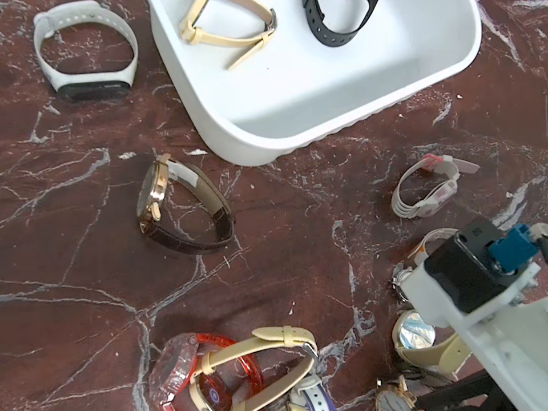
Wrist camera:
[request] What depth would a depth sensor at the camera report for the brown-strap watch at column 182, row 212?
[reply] approx. 0.273 m
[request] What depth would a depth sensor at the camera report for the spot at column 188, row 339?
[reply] approx. 0.225 m
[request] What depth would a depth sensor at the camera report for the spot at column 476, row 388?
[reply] approx. 0.223 m
